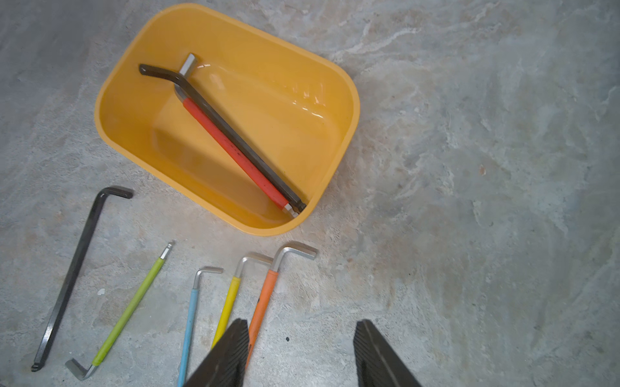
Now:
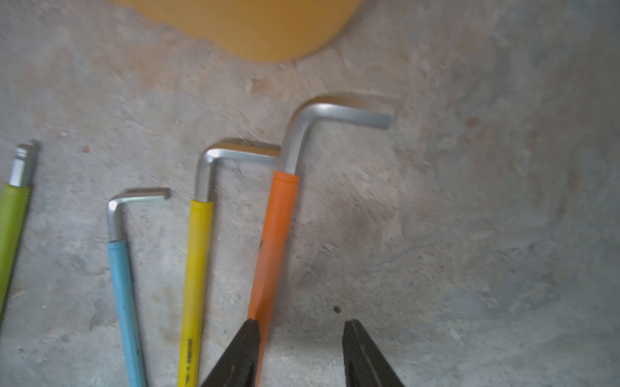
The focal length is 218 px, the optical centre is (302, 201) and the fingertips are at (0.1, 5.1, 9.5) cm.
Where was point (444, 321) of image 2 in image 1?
[337, 353]
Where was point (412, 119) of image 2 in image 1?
[326, 255]
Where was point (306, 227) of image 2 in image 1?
[278, 295]
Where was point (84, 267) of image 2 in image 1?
[175, 299]
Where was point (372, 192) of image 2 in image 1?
[308, 283]
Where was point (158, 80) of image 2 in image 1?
[229, 225]
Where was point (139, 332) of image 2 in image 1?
[191, 337]
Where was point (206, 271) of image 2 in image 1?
[231, 309]
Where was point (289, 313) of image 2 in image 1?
[265, 338]
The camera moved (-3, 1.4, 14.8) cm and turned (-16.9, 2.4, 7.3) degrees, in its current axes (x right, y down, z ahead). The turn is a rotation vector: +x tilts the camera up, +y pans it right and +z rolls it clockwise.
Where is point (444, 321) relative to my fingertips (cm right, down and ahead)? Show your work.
Same point in image 1: (337, 353)
Lens distortion: small
With the camera's turn undone = (337, 353) rotated by (16.9, -2.4, -7.3) degrees = (336, 267)
Shift in x = 336 - 444 = -108 px
Pixels from centre = 336 - 302 = 34 px
Depth = (focal length · move right - pixels from centre · move ahead) / shift = (218 · (-3) - 34 · 14.8) / (-108) = (-654 - 503.2) / (-108) = -1157.2 / (-108) = 10.7 cm
Right of the camera ≈ 7.0 cm
Down from the camera ≈ 5.5 cm
From the fingertips = (right, down, depth) - fingertips = (7.0, 5.5, 10.7) - (0.1, 5.1, 9.5) = (6.9, 0.4, 1.2) cm
Would closing now pinch that exact spot? no
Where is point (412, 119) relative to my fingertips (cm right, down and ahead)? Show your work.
Same point in image 1: (326, 255)
Lens distortion: small
With the camera's turn undone = (326, 255) rotated by (16.9, -2.4, -7.3) degrees = (319, 187)
Shift in x = 319 - 412 = -93 px
Pixels from centre = 319 - 302 = 17 px
Depth = (focal length · move right - pixels from centre · move ahead) / shift = (218 · (-3) - 17 · 14.8) / (-93) = (-654 - 251.6) / (-93) = -905.6 / (-93) = 9.7 cm
Right of the camera ≈ 5.0 cm
Down from the camera ≈ -3.5 cm
From the fingertips = (right, down, depth) - fingertips = (5.0, -3.5, 9.7) - (0.1, 5.1, 9.5) = (4.9, -8.6, 0.2) cm
Would closing now pinch that exact spot? no
